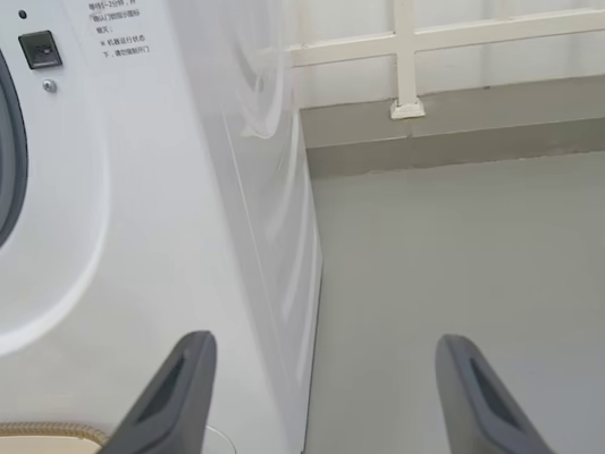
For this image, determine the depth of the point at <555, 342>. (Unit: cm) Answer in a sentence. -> It's roughly 63.3 centimetres from the lens.
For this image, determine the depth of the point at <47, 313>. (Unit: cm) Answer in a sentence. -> It's roughly 45.0 centimetres from the lens.
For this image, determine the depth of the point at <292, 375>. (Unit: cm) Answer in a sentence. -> It's roughly 54.3 centimetres from the lens.
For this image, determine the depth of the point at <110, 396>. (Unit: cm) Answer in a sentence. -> It's roughly 48.2 centimetres from the lens.
